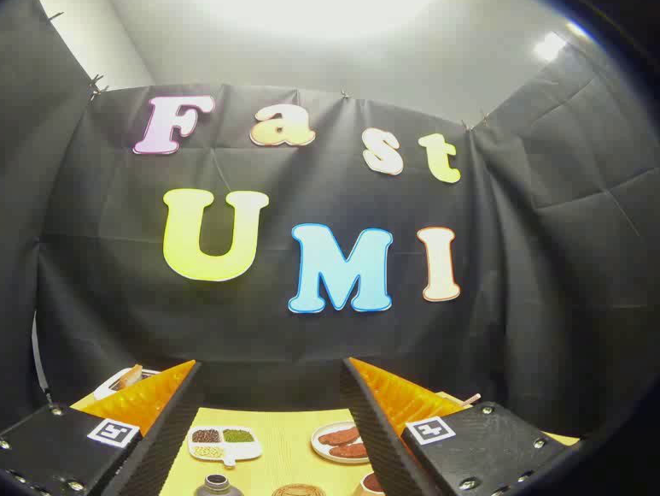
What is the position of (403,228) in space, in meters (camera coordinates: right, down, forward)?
(0.259, -0.076, 0.956)

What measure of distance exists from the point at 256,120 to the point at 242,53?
0.945 m

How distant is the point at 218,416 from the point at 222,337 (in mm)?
256

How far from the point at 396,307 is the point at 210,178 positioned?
753mm

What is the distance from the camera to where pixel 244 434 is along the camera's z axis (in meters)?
0.441

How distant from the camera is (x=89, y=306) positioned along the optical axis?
22.58 inches

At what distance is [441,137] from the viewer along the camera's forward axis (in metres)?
1.157

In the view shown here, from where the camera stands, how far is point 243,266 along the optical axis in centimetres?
74.9

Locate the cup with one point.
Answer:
(368, 494)

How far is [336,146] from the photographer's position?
946mm

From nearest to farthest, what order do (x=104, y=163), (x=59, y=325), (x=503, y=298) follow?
(x=59, y=325) < (x=104, y=163) < (x=503, y=298)

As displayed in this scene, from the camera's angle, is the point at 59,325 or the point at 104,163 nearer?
the point at 59,325

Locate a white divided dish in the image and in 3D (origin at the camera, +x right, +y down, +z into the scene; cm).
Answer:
[224, 442], at (-18.1, 44.3, 39.4)

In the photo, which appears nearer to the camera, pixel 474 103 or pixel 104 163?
pixel 104 163

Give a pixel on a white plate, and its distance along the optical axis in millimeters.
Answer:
(339, 442), 455 millimeters

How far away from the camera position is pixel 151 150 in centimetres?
73.9

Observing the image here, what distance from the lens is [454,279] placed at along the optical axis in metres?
0.992

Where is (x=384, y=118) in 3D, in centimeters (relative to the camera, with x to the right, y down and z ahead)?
(26.0, -62.7, 107.1)

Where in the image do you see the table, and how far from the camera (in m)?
(282,447), 0.424 m

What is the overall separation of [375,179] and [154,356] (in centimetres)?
96.7

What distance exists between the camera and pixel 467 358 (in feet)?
3.127
